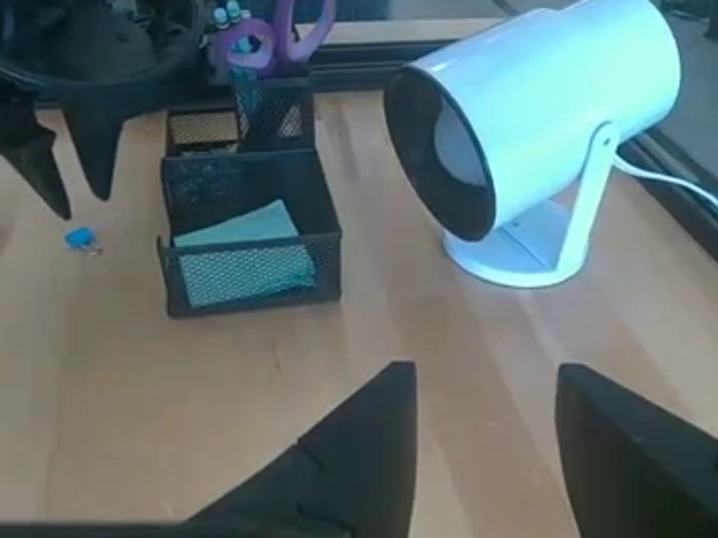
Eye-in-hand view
Work out how far the surface at 670,381 is from the camera's viewpoint.
A. 559 millimeters
B. 356 millimeters
B
The surface at 617,51 vs the surface at 213,160, which is nearer the lens?
A. the surface at 617,51
B. the surface at 213,160
A
Of the surface at 583,474 and the surface at 356,148, which lies nearer to the camera?
A. the surface at 356,148
B. the surface at 583,474
B
what is distance of the surface at 354,239 to the camera
A. 243 millimeters
B. 458 millimeters
B
Estimate how far from the lens the surface at 310,47 is.
A. 2965 millimeters
B. 410 millimeters
C. 1533 millimeters
D. 793 millimeters
B
